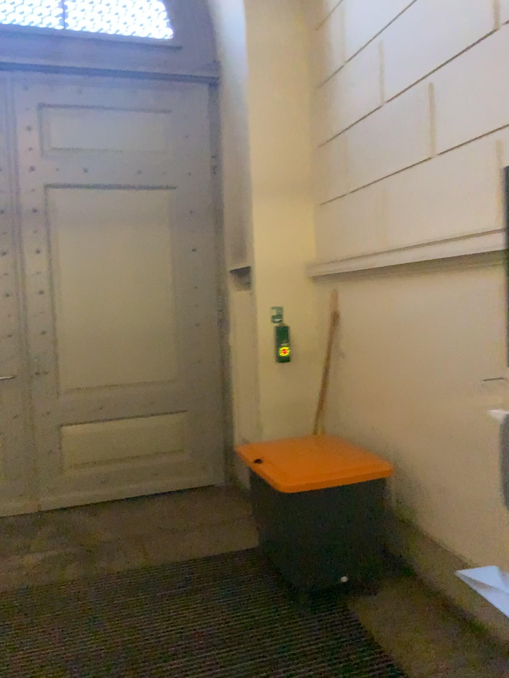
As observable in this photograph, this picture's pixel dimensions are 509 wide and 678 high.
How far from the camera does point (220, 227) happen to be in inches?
180

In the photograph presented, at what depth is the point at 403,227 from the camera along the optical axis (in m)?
2.92

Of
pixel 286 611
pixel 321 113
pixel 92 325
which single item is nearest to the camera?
pixel 286 611

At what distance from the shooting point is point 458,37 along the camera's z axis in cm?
252

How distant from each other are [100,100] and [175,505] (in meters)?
3.18

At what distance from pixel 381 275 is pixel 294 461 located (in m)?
1.17

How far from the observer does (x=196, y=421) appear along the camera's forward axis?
15.5 ft

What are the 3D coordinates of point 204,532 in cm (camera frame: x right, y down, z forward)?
(-33, 134, 378)

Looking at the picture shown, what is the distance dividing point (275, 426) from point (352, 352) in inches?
35.5

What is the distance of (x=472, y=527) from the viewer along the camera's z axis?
257 cm

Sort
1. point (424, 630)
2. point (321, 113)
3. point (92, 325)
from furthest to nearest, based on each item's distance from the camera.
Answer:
point (92, 325), point (321, 113), point (424, 630)

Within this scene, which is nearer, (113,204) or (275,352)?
(275,352)

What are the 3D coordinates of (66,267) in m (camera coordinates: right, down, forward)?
(-1.45, -0.50, 4.37)

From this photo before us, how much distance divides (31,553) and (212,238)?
264cm

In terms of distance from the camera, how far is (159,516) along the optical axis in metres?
4.10

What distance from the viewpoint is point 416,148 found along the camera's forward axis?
2.79m

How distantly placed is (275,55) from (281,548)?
3215mm

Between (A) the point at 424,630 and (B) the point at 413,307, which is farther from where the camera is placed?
(B) the point at 413,307

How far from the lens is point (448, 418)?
266cm

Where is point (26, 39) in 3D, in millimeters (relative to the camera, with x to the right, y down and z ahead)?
(-1678, -2161, 4180)

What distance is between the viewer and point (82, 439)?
14.5 feet

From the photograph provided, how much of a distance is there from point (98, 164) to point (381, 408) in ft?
9.37

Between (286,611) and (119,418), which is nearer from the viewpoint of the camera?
(286,611)
